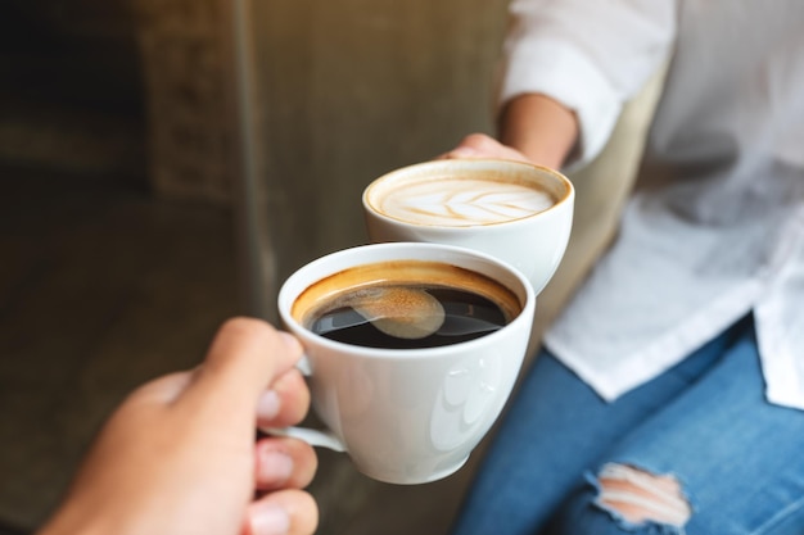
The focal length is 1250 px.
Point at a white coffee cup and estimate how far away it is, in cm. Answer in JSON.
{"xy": [406, 384], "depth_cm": 43.7}
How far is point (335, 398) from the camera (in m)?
0.453
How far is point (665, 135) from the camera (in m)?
0.812
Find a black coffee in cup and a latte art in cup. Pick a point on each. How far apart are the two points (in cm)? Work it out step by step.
Black coffee in cup: at (406, 304), depth ≈ 49.4 cm
Latte art in cup: at (463, 202), depth ≈ 56.4 cm
Gap in the image plane ≈ 5.1 cm
Depth gap = 56.4 - 49.4 = 7.0 cm
Total distance = √(gap in the image plane² + depth gap²) = √(5.1² + 7.0²) = 8.7 cm
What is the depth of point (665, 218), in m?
0.816
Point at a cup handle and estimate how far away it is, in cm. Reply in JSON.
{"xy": [306, 431], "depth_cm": 46.7}
